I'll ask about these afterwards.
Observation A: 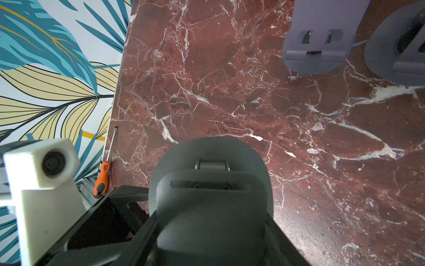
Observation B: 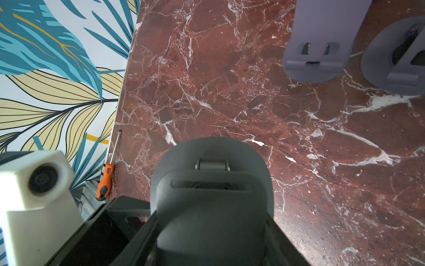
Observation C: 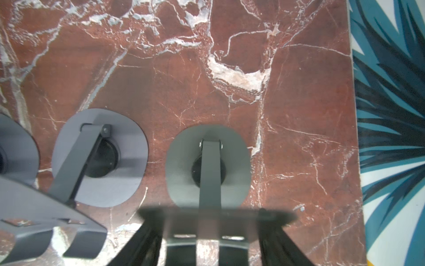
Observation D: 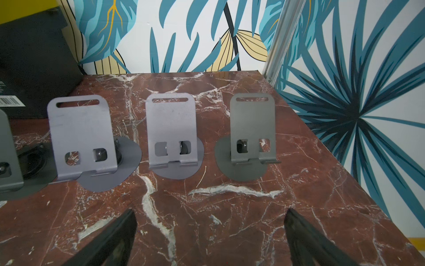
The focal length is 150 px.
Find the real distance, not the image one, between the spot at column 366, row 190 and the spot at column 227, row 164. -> 25.5 cm
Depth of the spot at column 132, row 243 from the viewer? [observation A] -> 6.8 cm
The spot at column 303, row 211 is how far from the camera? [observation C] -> 15.4 cm
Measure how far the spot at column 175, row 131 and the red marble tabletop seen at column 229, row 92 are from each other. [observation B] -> 14.7 cm
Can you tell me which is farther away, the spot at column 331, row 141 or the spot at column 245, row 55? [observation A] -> the spot at column 245, row 55
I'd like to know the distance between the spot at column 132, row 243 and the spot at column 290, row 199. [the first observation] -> 22.3 cm
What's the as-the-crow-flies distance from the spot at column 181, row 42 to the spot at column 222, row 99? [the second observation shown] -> 17.3 cm
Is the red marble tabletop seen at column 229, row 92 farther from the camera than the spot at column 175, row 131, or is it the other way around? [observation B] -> the spot at column 175, row 131
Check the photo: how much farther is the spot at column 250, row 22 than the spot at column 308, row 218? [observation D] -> 20.6 cm
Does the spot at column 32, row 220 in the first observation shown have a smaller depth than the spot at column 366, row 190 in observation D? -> yes
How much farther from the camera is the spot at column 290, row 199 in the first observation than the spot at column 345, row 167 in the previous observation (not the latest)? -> 6.2 cm
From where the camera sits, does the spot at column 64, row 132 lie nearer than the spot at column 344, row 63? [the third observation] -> yes
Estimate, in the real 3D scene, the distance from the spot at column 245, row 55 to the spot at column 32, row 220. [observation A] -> 30.5 cm
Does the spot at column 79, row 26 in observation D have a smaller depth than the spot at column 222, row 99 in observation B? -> no
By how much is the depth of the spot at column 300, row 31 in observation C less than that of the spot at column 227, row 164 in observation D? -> 7.2 cm
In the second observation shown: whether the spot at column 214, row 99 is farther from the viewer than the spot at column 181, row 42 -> no
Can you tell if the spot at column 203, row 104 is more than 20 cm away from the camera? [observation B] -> yes
